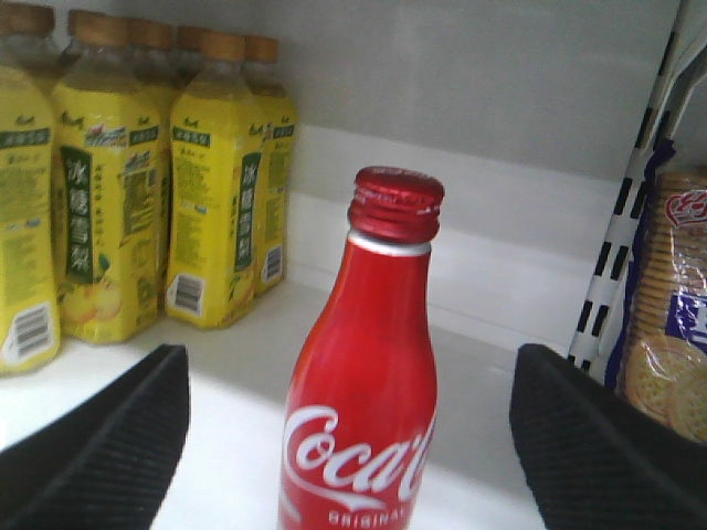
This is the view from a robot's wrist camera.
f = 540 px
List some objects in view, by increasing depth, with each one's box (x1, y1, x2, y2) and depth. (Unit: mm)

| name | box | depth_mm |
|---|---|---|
| red coca-cola bottle | [278, 167, 444, 530] | 176 |
| packaged snack bag | [619, 170, 707, 443] | 333 |
| yellow juice bottle | [0, 42, 60, 373] | 340 |
| yellow juice bottle | [52, 13, 160, 343] | 348 |
| yellow juice bottle | [6, 2, 62, 97] | 362 |
| yellow juice bottle | [167, 31, 264, 328] | 386 |
| yellow juice bottle | [130, 19, 181, 309] | 408 |
| yellow juice bottle | [243, 35, 297, 296] | 450 |

